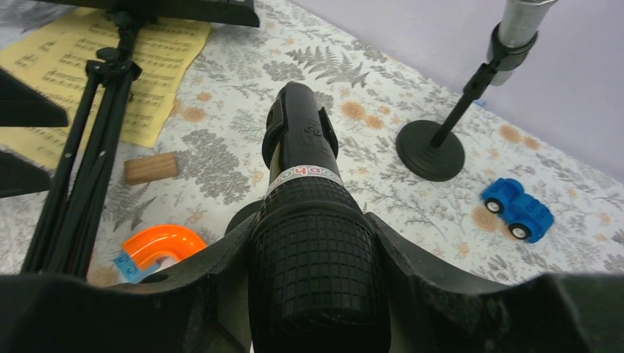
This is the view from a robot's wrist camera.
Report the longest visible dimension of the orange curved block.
Estimated 2.8 in.
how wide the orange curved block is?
Around 1.3 in, I'd say.
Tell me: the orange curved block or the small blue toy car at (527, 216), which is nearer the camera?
Should be the orange curved block.
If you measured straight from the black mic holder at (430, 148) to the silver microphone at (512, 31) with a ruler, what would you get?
Approximately 8.2 in.
